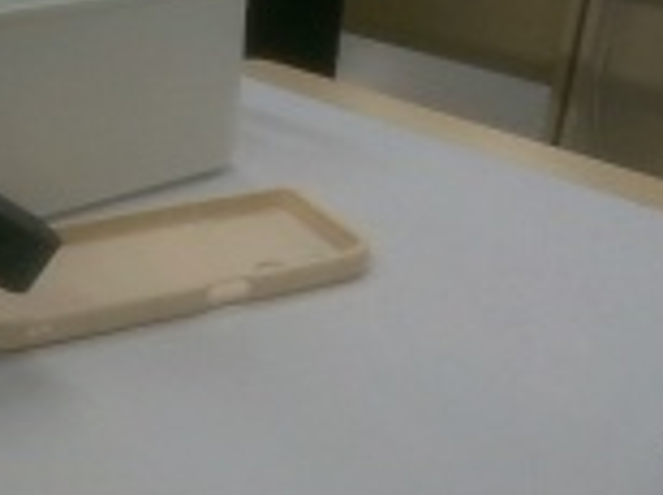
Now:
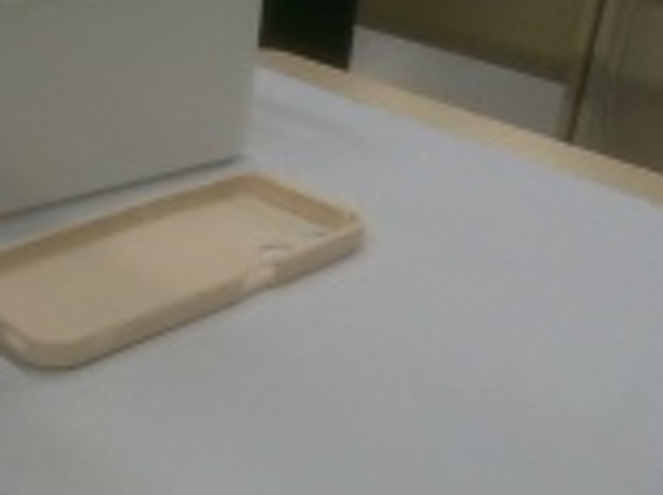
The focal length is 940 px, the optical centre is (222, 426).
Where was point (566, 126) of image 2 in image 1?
[552, 129]
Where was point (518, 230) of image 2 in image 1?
[507, 234]
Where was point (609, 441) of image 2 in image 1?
[602, 443]
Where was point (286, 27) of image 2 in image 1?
[270, 37]
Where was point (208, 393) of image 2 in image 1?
[201, 405]
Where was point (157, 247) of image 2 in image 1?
[147, 259]
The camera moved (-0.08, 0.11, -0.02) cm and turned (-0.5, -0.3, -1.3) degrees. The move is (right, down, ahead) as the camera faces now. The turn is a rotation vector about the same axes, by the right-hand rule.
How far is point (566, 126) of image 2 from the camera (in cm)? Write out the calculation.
Match in image 1: (552, 129)
Lens distortion: small
Corrected for the turn = (552, 129) rotated by (0.5, 0.3, 1.3) degrees = (565, 127)
Shift in x = 565 - 566 = -1 px, too small to triangulate
Depth by eye ≈ 175.9 cm
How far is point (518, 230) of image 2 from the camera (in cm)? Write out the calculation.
Match in image 1: (507, 234)
Lens distortion: small
Corrected for the turn = (507, 234) rotated by (0.5, 0.3, 1.3) degrees = (517, 232)
Shift in y = 232 - 230 = 2 px, too small to triangulate
Depth by eye ≈ 43.4 cm
